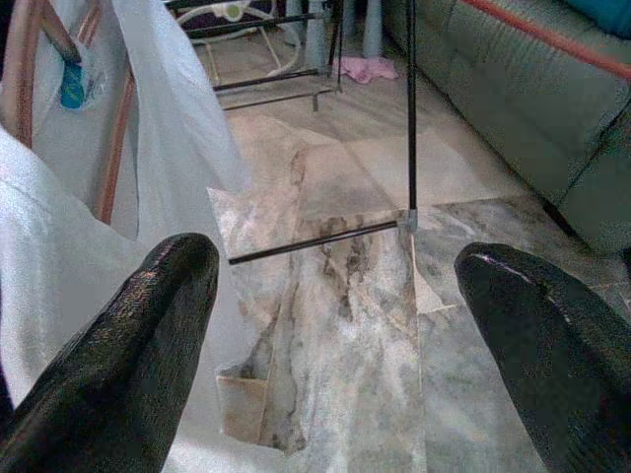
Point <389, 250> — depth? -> 966 millimeters
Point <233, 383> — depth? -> 789 millimeters
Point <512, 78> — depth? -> 920 millimeters
